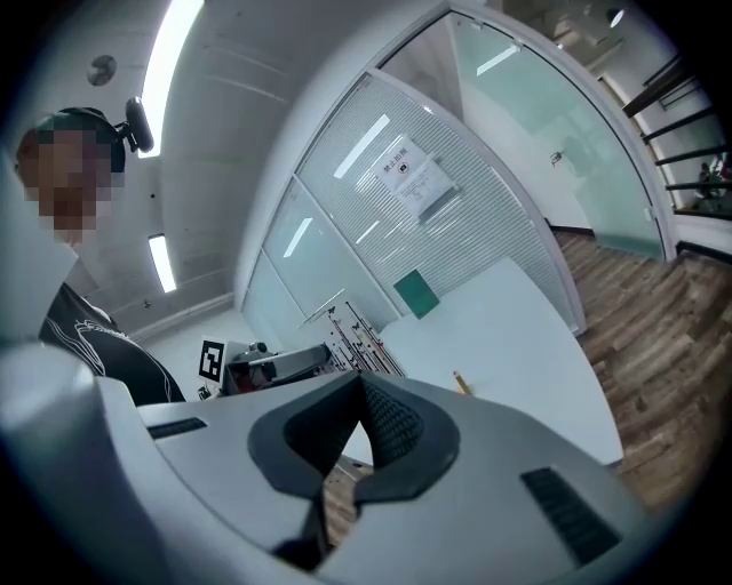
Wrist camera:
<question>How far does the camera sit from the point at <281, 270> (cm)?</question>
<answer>198 centimeters</answer>
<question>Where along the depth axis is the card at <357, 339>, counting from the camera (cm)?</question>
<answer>21 centimeters</answer>
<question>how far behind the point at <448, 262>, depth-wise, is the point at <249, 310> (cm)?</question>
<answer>194 centimeters</answer>
